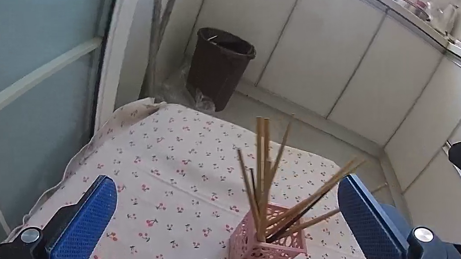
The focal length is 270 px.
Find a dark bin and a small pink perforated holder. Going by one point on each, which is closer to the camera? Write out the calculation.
Dark bin: at (222, 56), depth ≈ 103.2 cm
Small pink perforated holder: at (254, 258), depth ≈ 32.1 cm
Comparison: 32.1 < 103.2
Closer: small pink perforated holder
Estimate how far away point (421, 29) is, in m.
1.044
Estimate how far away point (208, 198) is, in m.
0.454
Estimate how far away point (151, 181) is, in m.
0.438
